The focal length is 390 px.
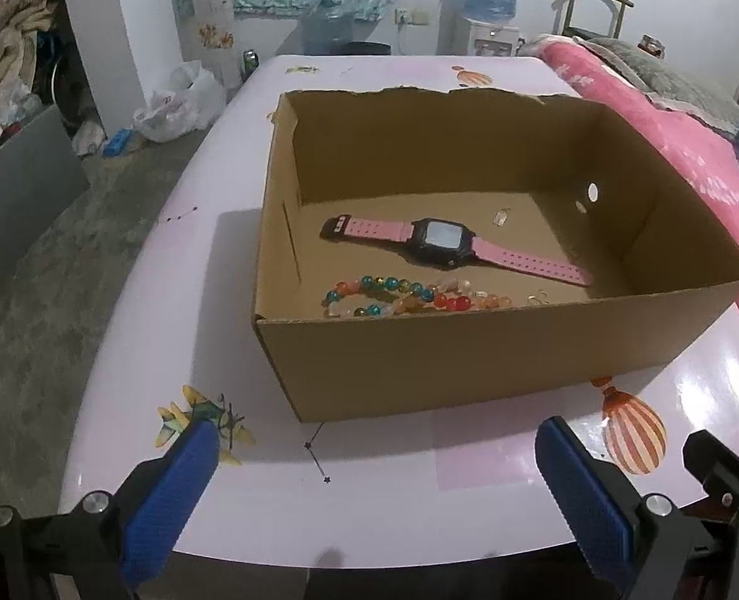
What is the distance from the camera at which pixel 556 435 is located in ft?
0.301

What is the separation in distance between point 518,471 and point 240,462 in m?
0.170

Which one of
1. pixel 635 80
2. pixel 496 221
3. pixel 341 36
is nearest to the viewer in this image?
pixel 496 221

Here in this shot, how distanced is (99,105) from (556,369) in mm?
1908

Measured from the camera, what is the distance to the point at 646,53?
1.905 ft

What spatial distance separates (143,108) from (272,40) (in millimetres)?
735

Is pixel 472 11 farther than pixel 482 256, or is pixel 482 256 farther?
pixel 472 11

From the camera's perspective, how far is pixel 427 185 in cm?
34.7

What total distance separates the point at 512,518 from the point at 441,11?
2.082 m

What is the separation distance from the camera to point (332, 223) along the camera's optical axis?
0.329 m

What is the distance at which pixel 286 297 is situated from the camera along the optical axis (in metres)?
0.214

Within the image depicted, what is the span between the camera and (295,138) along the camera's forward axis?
29.4 cm

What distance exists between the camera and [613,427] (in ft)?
0.724

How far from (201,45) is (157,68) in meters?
0.265

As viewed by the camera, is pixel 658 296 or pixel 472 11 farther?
pixel 472 11

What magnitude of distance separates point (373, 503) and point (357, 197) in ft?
0.844

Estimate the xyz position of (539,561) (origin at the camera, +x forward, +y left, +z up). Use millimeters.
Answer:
(182, -104, -159)

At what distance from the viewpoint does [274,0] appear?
1.422 metres

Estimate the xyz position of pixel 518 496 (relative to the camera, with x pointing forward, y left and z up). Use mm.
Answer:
(199, -89, -117)

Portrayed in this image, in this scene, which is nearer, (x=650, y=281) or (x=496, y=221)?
(x=650, y=281)

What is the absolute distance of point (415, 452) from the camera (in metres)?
0.219

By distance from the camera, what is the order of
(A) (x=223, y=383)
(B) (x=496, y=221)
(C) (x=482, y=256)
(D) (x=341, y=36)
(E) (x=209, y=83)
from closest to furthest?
(A) (x=223, y=383), (C) (x=482, y=256), (B) (x=496, y=221), (E) (x=209, y=83), (D) (x=341, y=36)

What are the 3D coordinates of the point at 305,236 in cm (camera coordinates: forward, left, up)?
(32.2, 5.4, 5.4)
